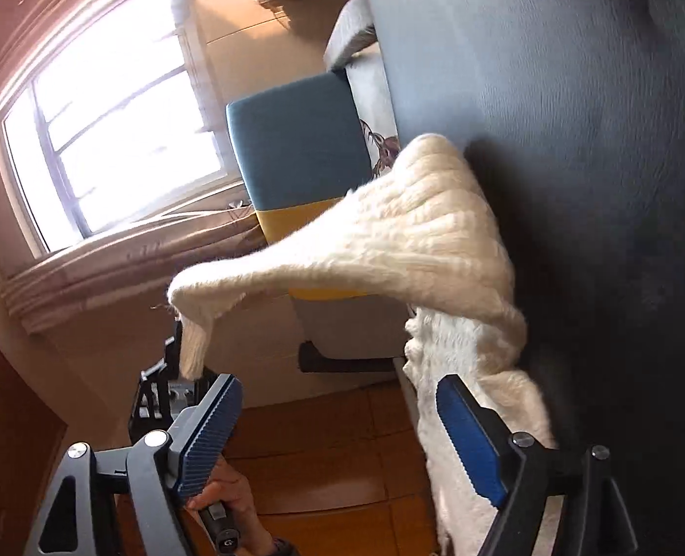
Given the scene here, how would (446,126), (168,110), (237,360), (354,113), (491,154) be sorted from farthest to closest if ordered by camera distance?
(237,360)
(168,110)
(354,113)
(446,126)
(491,154)

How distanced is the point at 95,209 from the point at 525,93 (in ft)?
5.702

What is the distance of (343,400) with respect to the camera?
184.2cm

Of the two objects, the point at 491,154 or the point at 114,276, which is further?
the point at 114,276

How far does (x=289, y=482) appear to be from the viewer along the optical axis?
4.444 ft

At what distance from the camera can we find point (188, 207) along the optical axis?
112.2 cm

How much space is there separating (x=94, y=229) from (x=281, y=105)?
1250 mm

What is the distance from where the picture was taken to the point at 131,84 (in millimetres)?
889

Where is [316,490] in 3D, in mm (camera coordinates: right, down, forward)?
(-132, 1118, 1304)

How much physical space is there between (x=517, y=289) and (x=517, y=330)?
0.033 m

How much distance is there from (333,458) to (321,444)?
0.386 ft

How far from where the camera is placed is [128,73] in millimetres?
852

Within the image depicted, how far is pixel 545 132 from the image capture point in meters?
0.092

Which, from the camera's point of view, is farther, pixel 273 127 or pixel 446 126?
pixel 273 127

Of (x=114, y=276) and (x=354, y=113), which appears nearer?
(x=354, y=113)

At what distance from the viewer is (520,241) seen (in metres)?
0.135

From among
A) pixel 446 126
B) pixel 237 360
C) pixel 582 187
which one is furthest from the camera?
pixel 237 360

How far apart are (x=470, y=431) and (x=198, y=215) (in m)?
1.188

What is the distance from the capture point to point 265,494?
4.198 ft

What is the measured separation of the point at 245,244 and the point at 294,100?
1.926ft

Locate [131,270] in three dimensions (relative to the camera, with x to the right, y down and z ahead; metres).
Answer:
(-0.864, -0.042, 1.020)

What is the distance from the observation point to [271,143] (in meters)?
0.840

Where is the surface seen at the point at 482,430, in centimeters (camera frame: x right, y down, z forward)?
(4.5, 4.8, 7.9)
